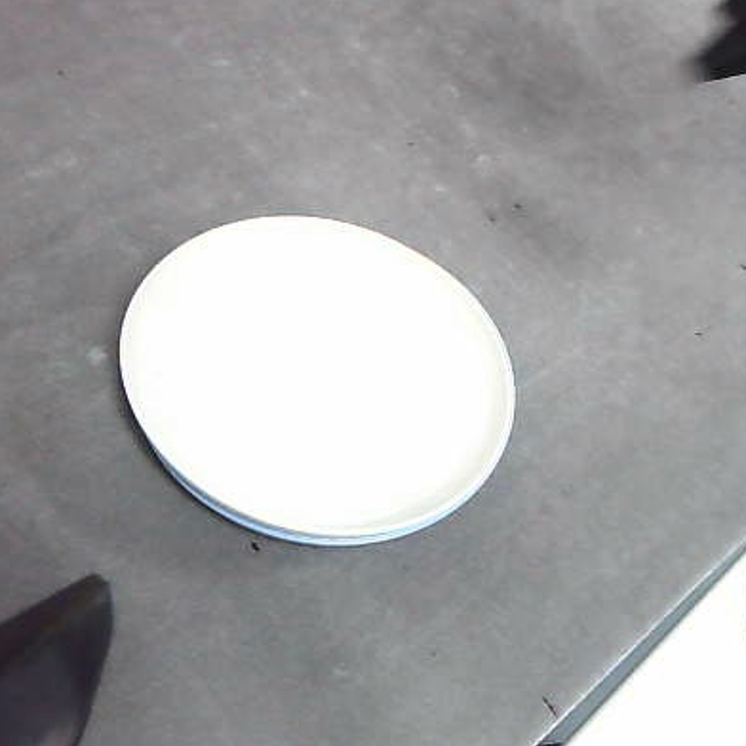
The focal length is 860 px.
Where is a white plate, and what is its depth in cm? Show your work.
Pixel: (318, 377)
Edges: (135, 292), (492, 470)
Apparent size = sqrt((492 - 135)^2 + (470 - 292)^2) = 399 px
Real size: about 21.1 cm
Depth = focal length * real size / apparent size = 860 * 21.1 / 399 = 45.5 cm
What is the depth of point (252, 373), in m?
0.46
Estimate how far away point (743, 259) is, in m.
0.61
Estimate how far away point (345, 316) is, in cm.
49.3
